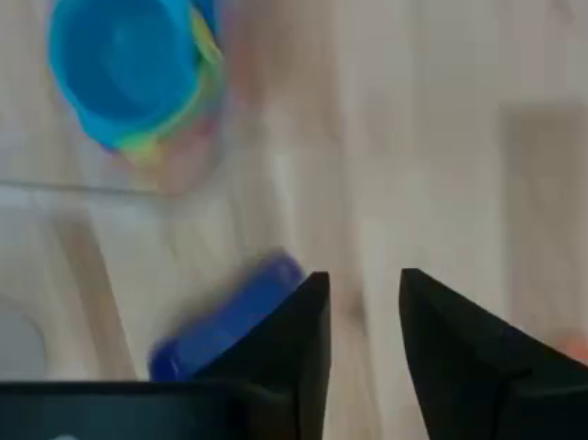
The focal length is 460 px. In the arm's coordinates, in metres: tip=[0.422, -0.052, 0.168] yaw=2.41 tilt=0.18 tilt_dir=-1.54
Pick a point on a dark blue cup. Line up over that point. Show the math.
Dark blue cup: pixel (225, 327)
Spot straight below the gripper: (375, 178)
Gap right in the image ≈ -0.094 m
Gap up in the image ≈ -0.095 m
Image right, in the arm's axes = (cos(yaw), sin(yaw)) = (cos(2.41), sin(2.41)) = (-0.744, 0.668)
Image up, in the arm's axes = (-sin(yaw), cos(yaw)) = (-0.668, -0.744)
Move = gap right × image right + gap up × image up = -0.094 × (-0.744, 0.668) + (-0.095) × (-0.668, -0.744) = (0.133, 0.008) m
Target = tip + move = (0.422, -0.052) + (0.133, 0.008) = (0.555, -0.044) m
Distance to move = √(0.133² + 0.008²) = 0.133 m
Already lined up (within 0.02 m)? 0.133 ≥ 0.02, so no
